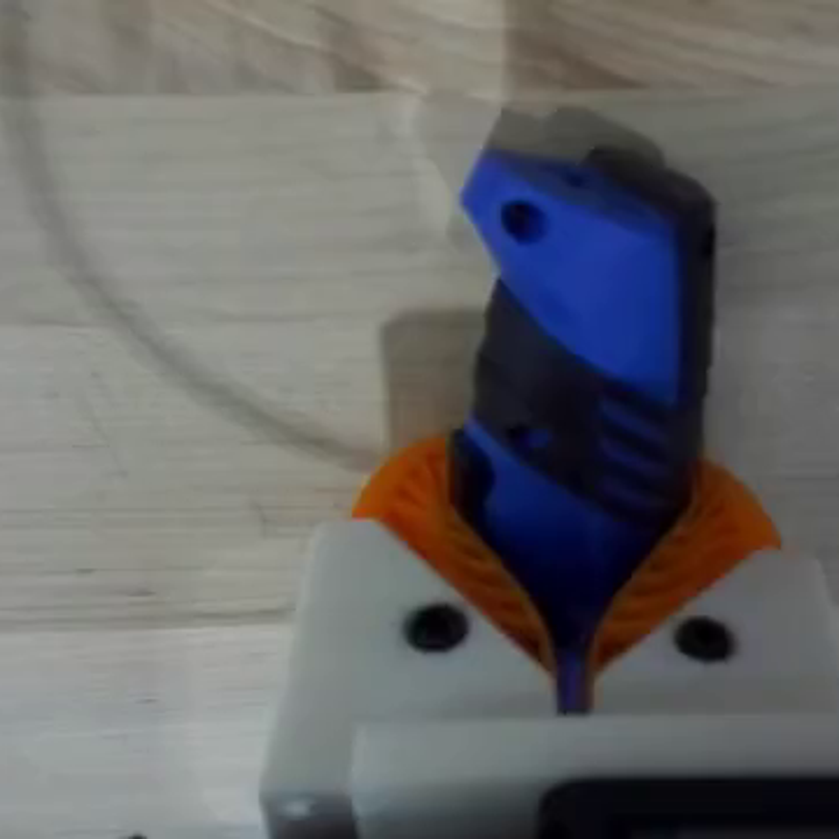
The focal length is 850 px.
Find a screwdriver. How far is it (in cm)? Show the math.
Pixel: (586, 350)
Endpoints: (475, 409), (703, 416)
Size in pixels = √((703 - 475)² + (416 - 409)²) = 228 px
True size ≈ 4.6 cm
Depth = focal length · true size / size in pixels = 850 · 4.6 / 228 = 17.1 cm
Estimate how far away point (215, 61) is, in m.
0.15
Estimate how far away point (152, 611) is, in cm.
22.3
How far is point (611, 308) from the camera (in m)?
0.17
